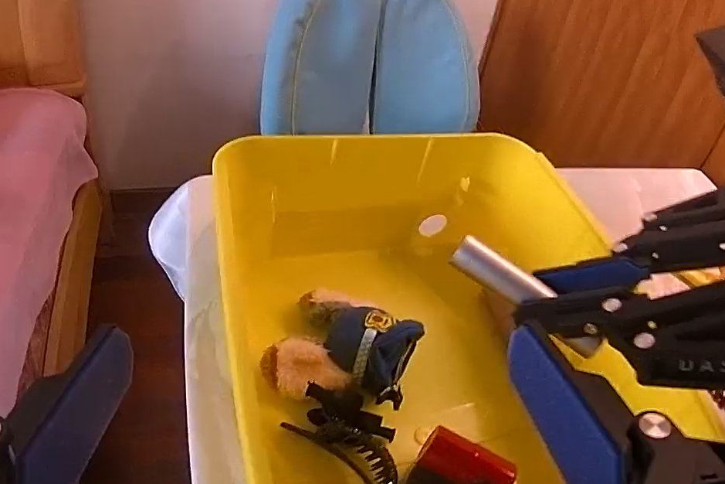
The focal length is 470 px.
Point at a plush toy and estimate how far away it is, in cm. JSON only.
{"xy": [367, 348], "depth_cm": 25.5}
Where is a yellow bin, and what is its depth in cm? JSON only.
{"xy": [307, 212], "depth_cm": 34.4}
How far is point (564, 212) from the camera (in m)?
0.29
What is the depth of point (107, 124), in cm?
119.0
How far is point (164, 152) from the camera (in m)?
1.30
